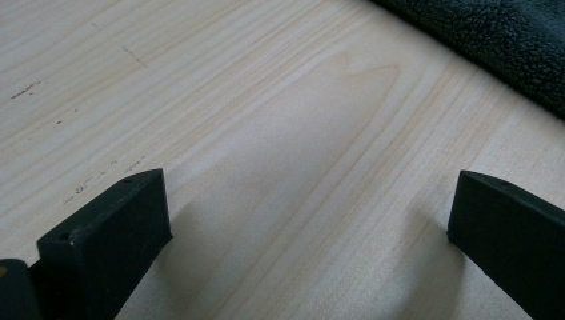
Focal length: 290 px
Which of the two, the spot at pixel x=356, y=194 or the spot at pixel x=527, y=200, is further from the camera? The spot at pixel x=356, y=194, it's more distant.
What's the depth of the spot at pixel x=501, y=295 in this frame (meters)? The spot at pixel x=501, y=295 sits about 0.09 m away.
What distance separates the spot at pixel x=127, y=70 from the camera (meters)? Around 0.13 m.
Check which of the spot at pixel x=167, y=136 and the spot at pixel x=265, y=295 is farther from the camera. The more distant is the spot at pixel x=167, y=136.
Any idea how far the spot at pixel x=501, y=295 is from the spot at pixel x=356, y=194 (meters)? 0.05 m
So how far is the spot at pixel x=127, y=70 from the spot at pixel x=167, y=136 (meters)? ~0.04 m
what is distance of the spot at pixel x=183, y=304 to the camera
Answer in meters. Looks like 0.09 m.
